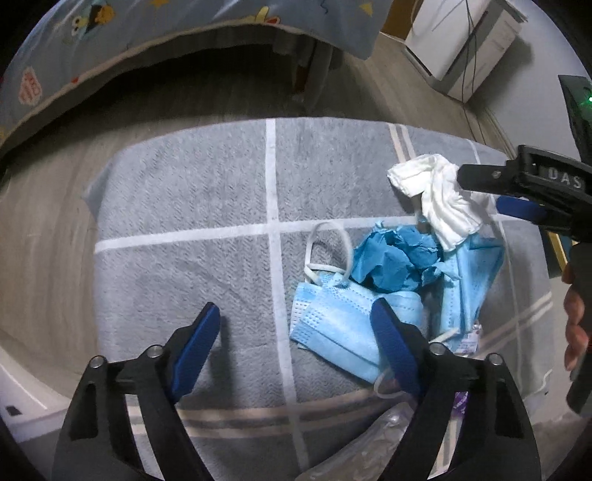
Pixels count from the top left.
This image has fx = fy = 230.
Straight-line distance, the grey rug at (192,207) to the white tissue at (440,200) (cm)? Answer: 17.5 cm.
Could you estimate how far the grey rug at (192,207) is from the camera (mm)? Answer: 143 mm.
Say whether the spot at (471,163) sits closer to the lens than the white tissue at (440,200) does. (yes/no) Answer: No.
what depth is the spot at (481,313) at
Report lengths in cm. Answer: 14.9 cm.
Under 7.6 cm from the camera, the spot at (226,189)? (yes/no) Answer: No.
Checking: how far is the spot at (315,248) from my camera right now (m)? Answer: 0.147 m.
